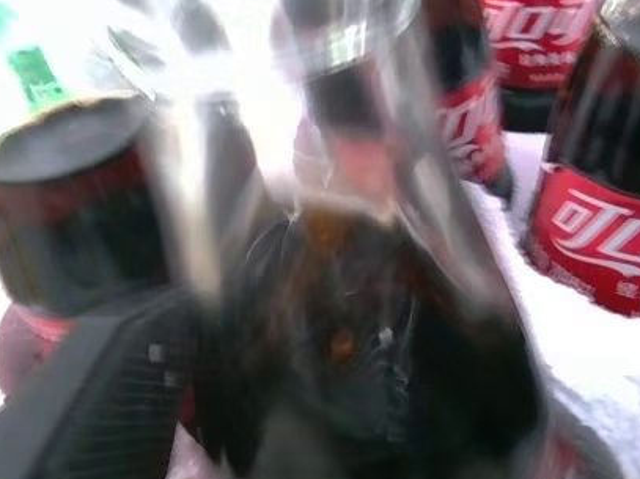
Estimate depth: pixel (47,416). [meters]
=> Around 0.064 meters.
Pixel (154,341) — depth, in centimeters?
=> Around 8.1 centimeters.
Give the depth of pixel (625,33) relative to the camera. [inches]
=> Around 4.6 inches.
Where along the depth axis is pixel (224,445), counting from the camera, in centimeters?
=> Around 8.7 centimeters.
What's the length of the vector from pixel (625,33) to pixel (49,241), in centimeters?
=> Around 11.7 centimeters.
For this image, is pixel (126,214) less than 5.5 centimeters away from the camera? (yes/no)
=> No.
